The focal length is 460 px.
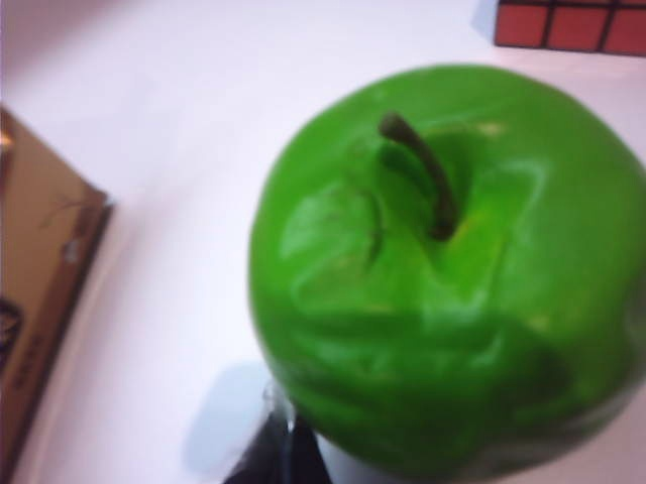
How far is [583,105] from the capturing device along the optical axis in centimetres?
15.5

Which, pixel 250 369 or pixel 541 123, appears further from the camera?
pixel 250 369

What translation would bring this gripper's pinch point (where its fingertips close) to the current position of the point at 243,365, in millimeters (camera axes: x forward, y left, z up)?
(45, 18, 1)

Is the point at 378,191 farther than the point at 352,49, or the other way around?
the point at 352,49

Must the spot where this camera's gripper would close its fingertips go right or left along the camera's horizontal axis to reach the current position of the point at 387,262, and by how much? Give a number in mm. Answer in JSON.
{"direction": "right", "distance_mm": 18}

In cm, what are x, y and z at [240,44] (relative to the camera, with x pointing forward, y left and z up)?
(21.5, 4.2, 9.3)

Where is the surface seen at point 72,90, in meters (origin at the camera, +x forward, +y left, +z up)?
(0.227, 0.128, 0.075)

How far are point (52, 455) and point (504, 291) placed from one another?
0.144m

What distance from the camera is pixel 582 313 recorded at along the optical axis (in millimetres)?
63

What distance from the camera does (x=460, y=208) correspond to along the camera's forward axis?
0.248 ft

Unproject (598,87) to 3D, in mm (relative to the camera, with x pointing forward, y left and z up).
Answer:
(161, -93, 55)

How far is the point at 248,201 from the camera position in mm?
170

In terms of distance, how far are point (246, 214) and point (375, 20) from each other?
107mm

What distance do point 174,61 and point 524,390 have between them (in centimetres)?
21.5

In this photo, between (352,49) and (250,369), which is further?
(352,49)

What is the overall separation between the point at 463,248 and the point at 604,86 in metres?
0.130

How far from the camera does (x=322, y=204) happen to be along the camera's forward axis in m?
0.074

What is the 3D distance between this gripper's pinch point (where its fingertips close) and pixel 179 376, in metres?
0.061

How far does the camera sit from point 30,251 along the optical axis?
144mm

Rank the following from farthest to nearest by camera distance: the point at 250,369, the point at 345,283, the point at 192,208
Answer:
the point at 192,208 > the point at 250,369 > the point at 345,283

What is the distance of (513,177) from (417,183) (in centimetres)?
1.5

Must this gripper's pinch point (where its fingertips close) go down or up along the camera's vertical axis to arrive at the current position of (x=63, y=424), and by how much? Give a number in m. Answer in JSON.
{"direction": "down", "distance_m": 0.019}

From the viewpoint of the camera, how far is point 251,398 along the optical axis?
135 mm

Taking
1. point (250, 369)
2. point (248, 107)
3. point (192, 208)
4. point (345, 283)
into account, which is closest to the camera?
point (345, 283)

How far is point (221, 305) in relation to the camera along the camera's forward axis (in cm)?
15.2

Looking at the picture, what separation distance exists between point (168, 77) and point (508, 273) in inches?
7.83

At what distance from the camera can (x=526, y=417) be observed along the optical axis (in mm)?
67
